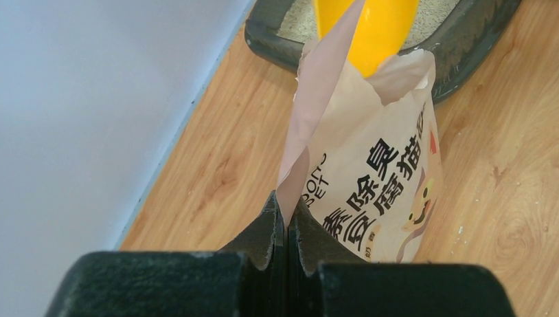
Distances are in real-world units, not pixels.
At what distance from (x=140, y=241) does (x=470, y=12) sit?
603 millimetres

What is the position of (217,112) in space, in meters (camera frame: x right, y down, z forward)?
(-0.116, -0.086, 0.560)

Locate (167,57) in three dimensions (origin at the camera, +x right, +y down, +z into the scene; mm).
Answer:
(-206, -186, 553)

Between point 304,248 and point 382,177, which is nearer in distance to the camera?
point 304,248

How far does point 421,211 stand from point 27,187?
0.553 metres

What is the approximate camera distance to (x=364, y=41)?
17.2cm

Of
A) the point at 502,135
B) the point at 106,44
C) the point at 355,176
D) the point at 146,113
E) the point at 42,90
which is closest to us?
the point at 355,176

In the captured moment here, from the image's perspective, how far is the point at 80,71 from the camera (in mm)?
460

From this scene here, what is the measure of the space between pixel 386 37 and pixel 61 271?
2.159 feet

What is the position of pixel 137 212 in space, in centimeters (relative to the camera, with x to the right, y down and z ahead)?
(-28.4, 10.8, 59.6)

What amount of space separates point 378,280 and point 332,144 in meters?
0.123

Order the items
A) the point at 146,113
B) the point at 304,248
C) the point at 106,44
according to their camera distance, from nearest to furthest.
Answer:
the point at 304,248 < the point at 106,44 < the point at 146,113

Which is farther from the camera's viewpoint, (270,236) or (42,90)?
(42,90)

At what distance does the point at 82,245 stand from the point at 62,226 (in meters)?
0.061

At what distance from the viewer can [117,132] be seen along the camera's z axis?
0.535 m

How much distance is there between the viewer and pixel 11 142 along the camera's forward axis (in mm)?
430

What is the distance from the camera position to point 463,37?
290 mm

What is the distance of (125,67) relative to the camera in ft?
1.658

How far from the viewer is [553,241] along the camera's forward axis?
0.932 ft

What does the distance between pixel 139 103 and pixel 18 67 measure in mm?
169

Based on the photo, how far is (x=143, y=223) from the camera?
22.49 inches

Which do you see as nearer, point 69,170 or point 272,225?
point 272,225

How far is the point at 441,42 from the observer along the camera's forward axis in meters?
0.279
